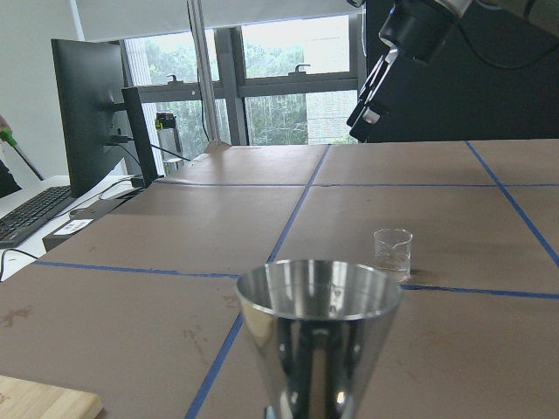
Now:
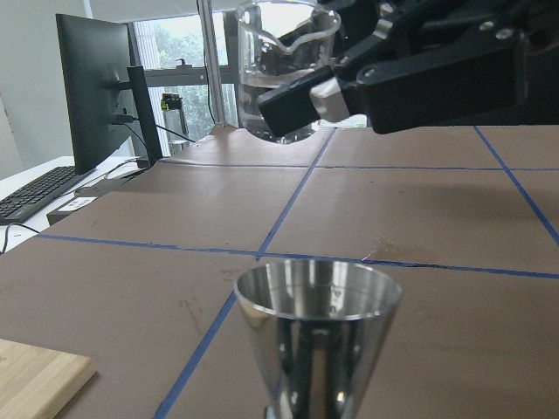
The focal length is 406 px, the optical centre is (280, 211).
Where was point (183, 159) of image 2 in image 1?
[179, 179]
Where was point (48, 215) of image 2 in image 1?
[44, 239]
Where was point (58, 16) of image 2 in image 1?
[53, 41]
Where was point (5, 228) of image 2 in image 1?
[2, 252]
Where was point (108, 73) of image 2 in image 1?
[103, 95]
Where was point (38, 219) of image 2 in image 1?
[34, 243]
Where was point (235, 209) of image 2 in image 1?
[234, 232]
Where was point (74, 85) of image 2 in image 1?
[70, 109]
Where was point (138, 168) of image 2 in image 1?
[133, 188]
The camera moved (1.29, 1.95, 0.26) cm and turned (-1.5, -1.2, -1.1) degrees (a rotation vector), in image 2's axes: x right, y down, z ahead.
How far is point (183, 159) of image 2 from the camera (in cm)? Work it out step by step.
In image 1: (179, 179)
Lens distortion: small
With the camera's turn undone = (179, 179) rotated by (1.5, 1.2, 1.1) degrees = (188, 167)
Shift in y = 167 − 159 = 8 px, too small to triangulate
Depth ≈ 106.0 cm
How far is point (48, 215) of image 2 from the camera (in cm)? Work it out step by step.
In image 1: (44, 239)
Lens distortion: small
With the camera's turn undone = (44, 239) rotated by (1.5, 1.2, 1.1) degrees = (55, 224)
Shift in y = 224 − 215 = 9 px, too small to triangulate
Depth ≈ 86.6 cm
